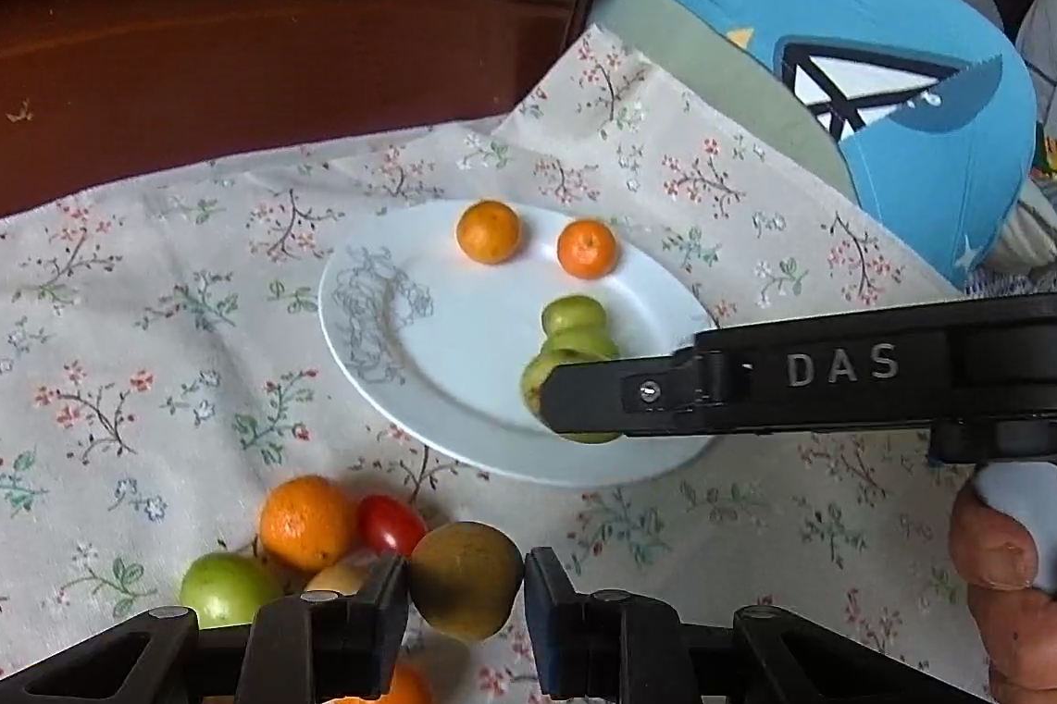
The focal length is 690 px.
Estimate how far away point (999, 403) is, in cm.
8.5
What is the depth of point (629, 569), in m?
0.26
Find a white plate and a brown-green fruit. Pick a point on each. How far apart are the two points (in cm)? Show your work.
White plate: pixel (436, 335), depth ≈ 32.2 cm
Brown-green fruit: pixel (467, 564), depth ≈ 14.7 cm
Offset in the image plane ≈ 6.8 cm
Depth offset = 32.2 - 14.7 = 17.5 cm
Distance = √(offset in the image plane² + depth offset²) = √(6.8² + 17.5²) = 18.8 cm
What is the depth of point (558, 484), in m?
0.26
